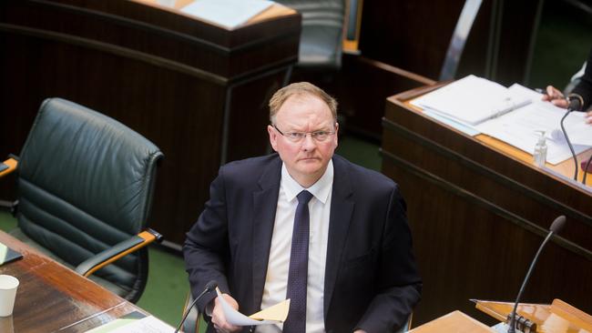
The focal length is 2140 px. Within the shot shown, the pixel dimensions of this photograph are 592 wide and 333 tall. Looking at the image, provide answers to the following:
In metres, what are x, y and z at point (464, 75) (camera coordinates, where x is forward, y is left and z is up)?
(11.41, -0.90, 0.48)

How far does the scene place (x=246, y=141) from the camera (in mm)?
9391

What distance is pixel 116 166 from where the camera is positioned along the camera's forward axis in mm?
7086

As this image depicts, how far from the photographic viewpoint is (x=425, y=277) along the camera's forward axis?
8.05 metres

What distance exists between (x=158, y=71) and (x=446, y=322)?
13.7 feet

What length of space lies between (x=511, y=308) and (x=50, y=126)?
2365 mm

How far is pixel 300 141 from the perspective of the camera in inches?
232

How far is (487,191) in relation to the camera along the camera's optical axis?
7512 mm

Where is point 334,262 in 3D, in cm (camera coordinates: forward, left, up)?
(612, -11, -27)

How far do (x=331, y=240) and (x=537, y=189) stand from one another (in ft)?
4.10

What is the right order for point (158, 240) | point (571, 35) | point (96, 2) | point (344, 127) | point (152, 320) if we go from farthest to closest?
1. point (571, 35)
2. point (344, 127)
3. point (96, 2)
4. point (158, 240)
5. point (152, 320)

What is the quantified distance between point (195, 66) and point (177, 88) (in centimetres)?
19

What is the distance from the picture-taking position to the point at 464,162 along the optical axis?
7.60 m

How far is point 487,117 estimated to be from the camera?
305 inches

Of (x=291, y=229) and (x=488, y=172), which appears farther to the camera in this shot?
(x=488, y=172)

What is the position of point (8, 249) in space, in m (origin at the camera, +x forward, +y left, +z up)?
(6.42, 0.86, -0.25)

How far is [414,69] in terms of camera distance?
469 inches

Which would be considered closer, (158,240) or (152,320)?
(152,320)

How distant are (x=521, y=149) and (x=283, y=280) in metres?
1.48

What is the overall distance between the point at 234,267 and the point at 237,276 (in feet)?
0.10

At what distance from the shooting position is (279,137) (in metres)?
6.02

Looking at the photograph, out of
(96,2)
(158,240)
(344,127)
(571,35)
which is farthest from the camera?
(571,35)

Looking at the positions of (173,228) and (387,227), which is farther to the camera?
(173,228)
